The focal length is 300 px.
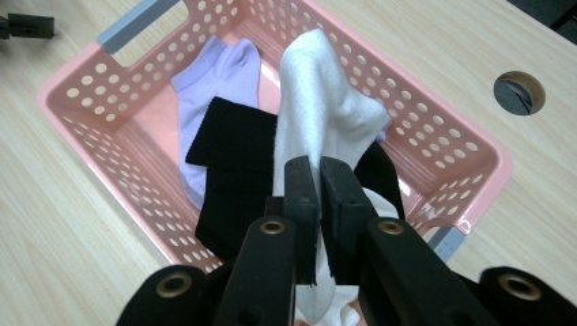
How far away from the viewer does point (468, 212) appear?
0.19 m

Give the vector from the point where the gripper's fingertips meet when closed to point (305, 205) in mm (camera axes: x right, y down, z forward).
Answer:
(-4, 3, -34)

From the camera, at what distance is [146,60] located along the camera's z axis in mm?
270

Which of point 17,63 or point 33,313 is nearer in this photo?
point 33,313

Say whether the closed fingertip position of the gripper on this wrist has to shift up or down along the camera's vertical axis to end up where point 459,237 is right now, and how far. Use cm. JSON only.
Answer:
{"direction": "down", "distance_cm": 3.8}

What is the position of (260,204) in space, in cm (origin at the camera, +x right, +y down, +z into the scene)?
(-2.2, 3.4, 25.0)

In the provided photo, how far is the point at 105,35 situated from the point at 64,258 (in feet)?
0.67

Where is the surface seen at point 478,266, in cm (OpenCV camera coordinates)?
(16.7, 9.0, 25.6)

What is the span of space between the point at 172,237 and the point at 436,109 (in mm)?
212

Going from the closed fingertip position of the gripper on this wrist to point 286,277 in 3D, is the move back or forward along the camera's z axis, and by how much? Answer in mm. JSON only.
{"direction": "back", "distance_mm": 56}

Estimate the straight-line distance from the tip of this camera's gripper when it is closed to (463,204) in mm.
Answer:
138

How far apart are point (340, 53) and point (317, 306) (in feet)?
0.66

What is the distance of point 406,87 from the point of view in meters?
0.22

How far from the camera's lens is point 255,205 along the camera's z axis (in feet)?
0.82

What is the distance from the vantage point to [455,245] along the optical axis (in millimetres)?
184

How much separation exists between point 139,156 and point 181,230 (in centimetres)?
10.4

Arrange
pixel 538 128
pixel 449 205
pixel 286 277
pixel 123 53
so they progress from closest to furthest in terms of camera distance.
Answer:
1. pixel 286 277
2. pixel 449 205
3. pixel 538 128
4. pixel 123 53

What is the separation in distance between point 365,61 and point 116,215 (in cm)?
26.5

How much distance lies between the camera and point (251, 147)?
270mm

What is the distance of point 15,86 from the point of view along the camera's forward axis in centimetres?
32.2

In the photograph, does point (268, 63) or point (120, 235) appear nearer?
point (120, 235)

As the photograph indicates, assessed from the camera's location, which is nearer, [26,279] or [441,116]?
[441,116]

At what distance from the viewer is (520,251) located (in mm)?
258

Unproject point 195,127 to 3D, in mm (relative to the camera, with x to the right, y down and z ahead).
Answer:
(-91, -36, 292)

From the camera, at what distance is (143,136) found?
0.30 meters

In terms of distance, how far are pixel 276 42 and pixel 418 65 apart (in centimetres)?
15.0

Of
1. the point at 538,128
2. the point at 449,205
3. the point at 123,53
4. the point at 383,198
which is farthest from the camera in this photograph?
the point at 123,53
